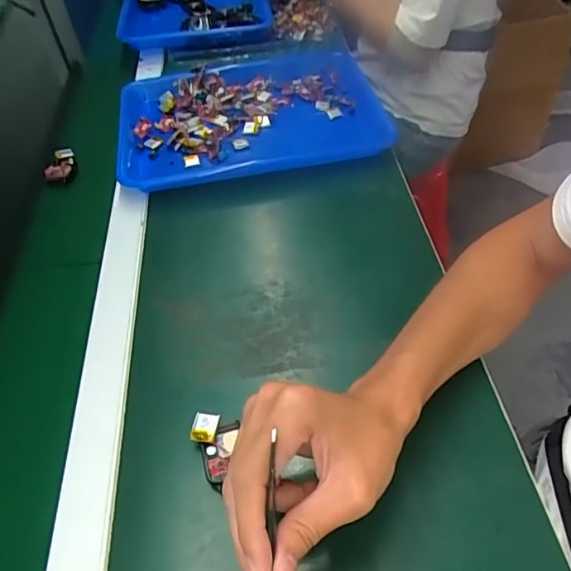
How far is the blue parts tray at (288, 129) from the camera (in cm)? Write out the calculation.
Endpoints: (115, 163), (391, 119)
Real size ≈ 37.5 cm
Size in the image = √((391 − 115)² + (163 − 119)²) = 279 px
Focal length ≈ 500 px
Distance = focal length × real size / size in the image = 500 × 37.5 / 279 = 67.2 cm
